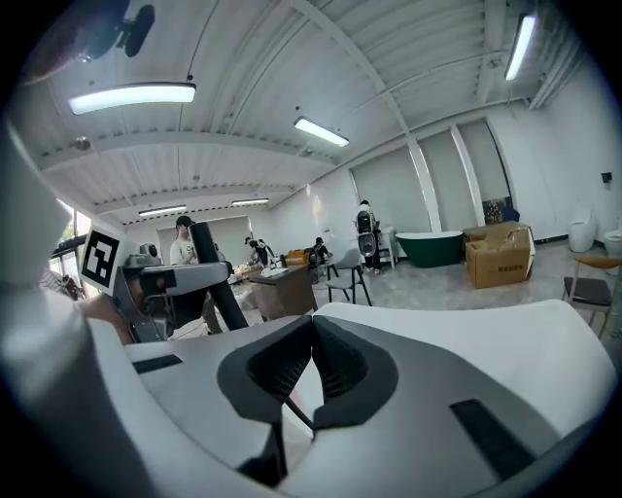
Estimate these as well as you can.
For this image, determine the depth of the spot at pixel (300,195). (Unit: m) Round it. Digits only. 4.98
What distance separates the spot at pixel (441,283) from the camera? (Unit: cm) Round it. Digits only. 166
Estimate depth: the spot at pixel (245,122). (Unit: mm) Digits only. 1634
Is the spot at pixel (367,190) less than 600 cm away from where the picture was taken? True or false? true
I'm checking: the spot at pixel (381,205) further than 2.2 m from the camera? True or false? true
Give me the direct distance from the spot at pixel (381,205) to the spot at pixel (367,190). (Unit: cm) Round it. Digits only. 53
